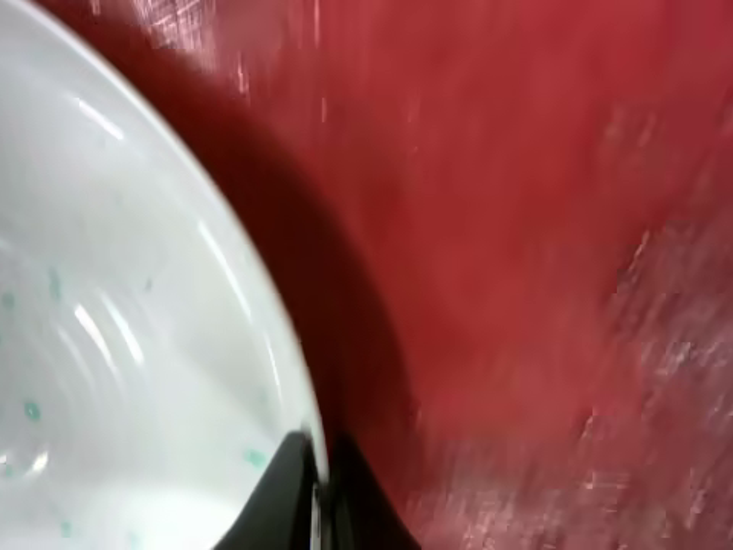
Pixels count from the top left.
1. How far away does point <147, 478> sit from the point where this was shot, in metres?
0.107 m
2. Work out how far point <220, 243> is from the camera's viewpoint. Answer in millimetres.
90 mm
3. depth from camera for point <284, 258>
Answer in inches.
3.6 in
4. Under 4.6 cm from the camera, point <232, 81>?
No
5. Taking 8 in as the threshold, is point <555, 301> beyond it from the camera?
No
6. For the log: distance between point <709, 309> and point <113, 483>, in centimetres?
12.3 cm
